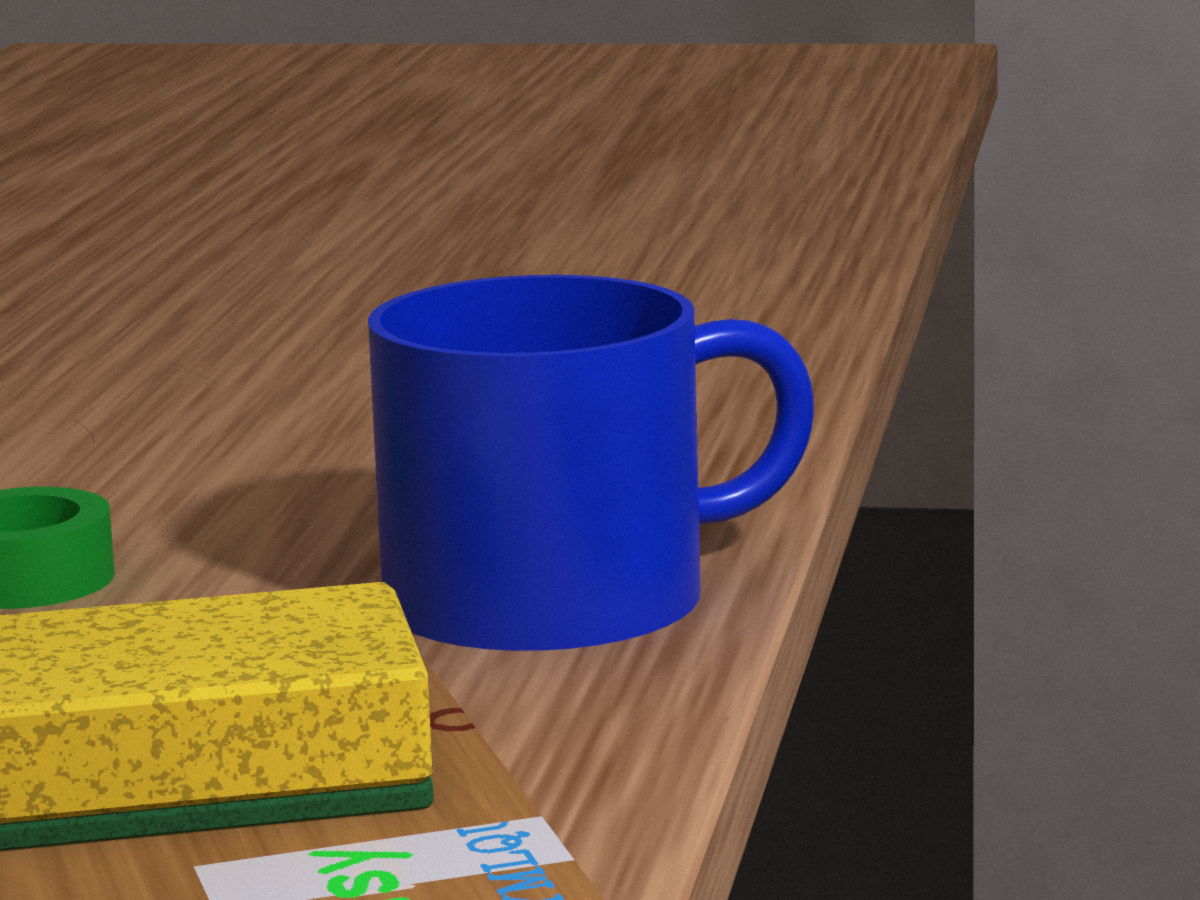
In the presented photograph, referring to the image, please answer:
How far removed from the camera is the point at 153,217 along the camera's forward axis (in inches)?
53.21

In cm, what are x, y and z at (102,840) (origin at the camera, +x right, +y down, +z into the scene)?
(-10.9, 8.5, 74.2)

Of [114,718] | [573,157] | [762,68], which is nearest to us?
[114,718]

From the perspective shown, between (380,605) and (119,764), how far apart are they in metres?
0.080

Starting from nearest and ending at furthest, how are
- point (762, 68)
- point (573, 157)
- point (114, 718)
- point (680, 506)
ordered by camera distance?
point (114, 718), point (680, 506), point (573, 157), point (762, 68)

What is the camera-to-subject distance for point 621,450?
0.846 metres

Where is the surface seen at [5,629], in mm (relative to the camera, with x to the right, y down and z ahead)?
(-137, 41, 778)

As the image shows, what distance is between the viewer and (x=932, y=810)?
10.309 ft

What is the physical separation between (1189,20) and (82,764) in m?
1.689

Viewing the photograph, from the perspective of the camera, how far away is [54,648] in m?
0.765

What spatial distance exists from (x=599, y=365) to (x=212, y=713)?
0.152 m

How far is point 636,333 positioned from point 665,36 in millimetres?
3249

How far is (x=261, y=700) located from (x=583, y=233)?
0.583 meters

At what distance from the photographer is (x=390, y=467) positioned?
863 millimetres

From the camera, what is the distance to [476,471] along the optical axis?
843 millimetres

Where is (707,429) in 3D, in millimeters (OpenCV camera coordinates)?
(33, -6, 1040)

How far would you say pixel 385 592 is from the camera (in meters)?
0.795

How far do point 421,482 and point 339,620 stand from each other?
0.273ft

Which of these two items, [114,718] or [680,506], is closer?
[114,718]

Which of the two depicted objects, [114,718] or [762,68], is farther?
[762,68]

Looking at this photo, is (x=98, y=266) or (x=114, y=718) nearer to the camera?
(x=114, y=718)

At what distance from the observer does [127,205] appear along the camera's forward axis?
1375mm

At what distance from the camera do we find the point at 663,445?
855mm
